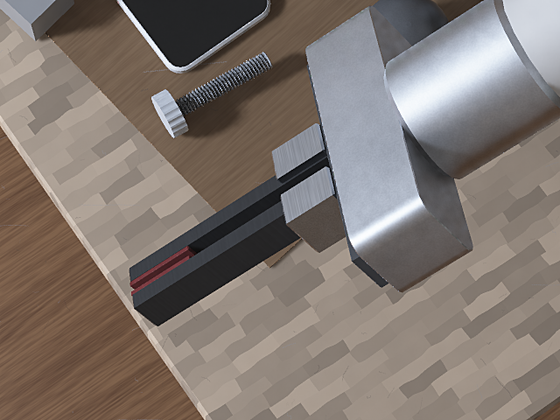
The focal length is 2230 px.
What's the distance to the spot at [367, 294] from the camera position?
Answer:
around 1.35 metres
Roughly how far is the bolt near [205, 94] from the spot at [363, 220] in the actual scene?
Answer:
around 0.42 metres
How far away from the viewer does the spot at [202, 101] sit?
Answer:
around 1.36 metres
Using depth, how far is the spot at [298, 24] from the spot at [49, 255]?
Answer:
around 0.85 metres
I'm trying to figure out if the spot at [210, 25] or the spot at [363, 220] is closer to the camera. Which?
Answer:
the spot at [363, 220]
Estimate the camera's range to the bolt near [205, 94].
Answer:
around 1.36 metres
Say the depth of the spot at [298, 24].
Answer:
around 1.39 metres
From the camera, how far is the spot at [236, 286]?
Answer:
around 1.35 metres
